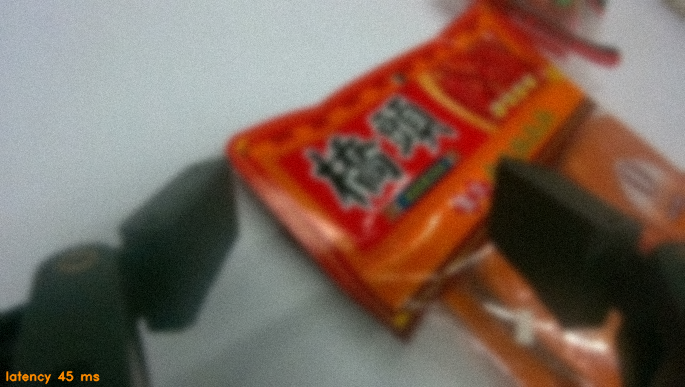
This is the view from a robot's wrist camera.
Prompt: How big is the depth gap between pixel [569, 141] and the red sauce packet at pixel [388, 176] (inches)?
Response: 1.0 inches

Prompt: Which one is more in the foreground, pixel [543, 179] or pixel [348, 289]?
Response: Pixel [543, 179]

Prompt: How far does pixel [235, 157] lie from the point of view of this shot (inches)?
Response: 4.8 inches

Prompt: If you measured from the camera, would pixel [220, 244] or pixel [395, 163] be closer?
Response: Pixel [220, 244]

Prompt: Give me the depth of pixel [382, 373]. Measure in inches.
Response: 4.2 inches

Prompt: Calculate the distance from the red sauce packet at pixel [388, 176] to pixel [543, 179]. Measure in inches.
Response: 2.2 inches

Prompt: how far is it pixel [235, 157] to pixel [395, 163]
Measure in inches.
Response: 2.3 inches

